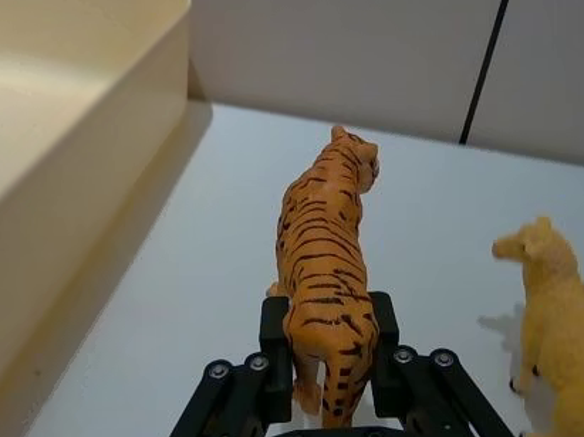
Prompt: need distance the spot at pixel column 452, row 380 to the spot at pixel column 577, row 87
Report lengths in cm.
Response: Around 25.5 centimeters

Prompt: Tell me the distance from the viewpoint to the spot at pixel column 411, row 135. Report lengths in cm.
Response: Around 37.0 centimeters

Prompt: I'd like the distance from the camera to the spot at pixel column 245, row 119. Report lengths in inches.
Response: Around 14.4 inches

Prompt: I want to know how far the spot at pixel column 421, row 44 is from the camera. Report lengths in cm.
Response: Around 32.9 centimeters

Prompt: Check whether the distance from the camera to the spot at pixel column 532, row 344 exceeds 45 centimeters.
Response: No

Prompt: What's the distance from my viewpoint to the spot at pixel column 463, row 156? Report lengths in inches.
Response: Around 13.9 inches

